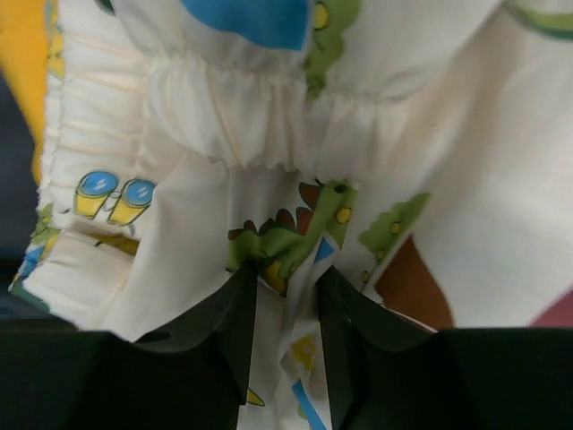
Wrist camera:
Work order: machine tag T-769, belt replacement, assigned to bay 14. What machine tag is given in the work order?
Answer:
T-769
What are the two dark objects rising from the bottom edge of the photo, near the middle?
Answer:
gripper fingers
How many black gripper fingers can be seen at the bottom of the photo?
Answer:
There are two black gripper fingers.
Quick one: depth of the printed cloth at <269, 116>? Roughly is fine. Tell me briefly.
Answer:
Somewhere near 10 cm.
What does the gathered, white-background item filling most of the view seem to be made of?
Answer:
fabric
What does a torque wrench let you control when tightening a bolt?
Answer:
It lets you control how much turning force is applied to the bolt.
